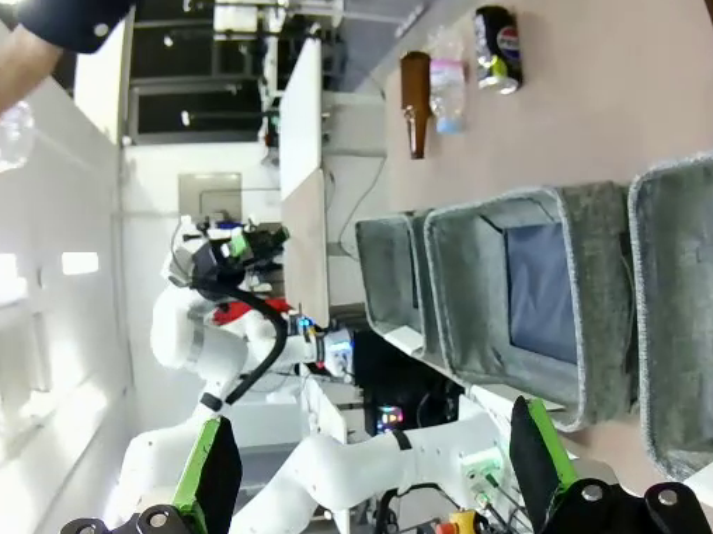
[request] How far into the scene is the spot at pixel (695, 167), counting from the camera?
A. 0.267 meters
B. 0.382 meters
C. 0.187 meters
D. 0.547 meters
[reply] A
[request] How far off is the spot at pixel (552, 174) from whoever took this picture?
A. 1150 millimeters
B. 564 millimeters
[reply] B
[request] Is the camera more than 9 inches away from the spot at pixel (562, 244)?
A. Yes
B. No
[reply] A
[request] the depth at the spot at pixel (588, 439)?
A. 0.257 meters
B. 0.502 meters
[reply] B
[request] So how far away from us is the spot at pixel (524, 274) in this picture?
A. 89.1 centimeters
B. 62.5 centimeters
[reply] B
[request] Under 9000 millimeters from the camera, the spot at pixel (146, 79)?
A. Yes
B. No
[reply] A
